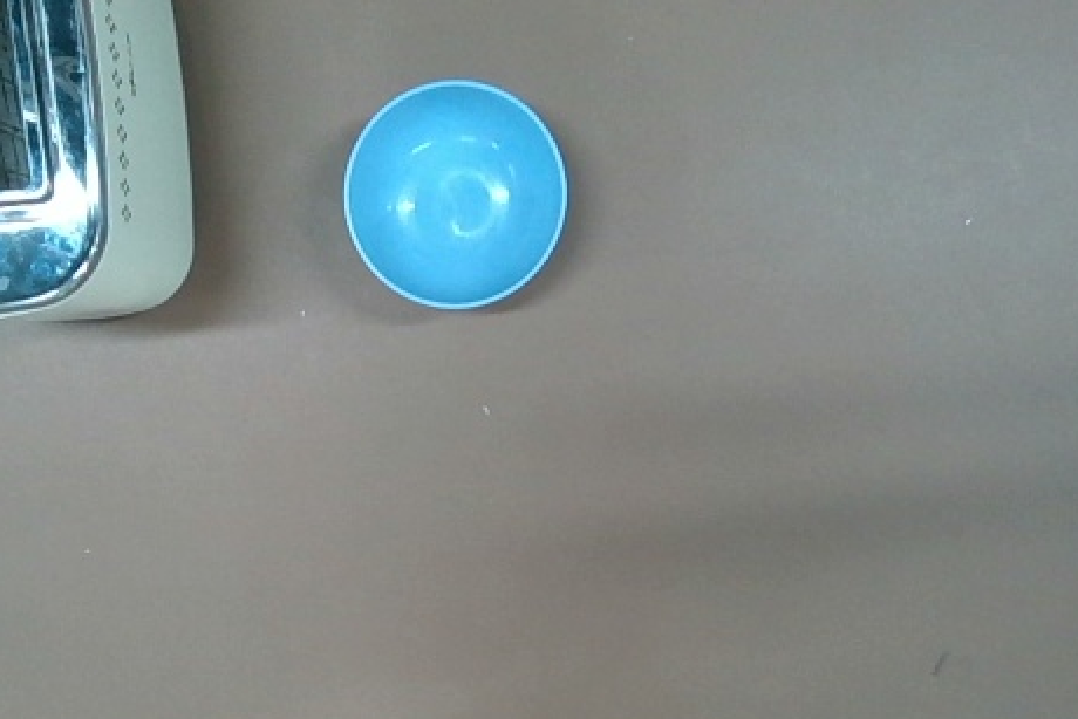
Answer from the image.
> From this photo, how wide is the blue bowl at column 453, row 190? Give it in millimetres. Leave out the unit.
137
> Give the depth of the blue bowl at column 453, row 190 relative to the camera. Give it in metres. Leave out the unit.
0.586
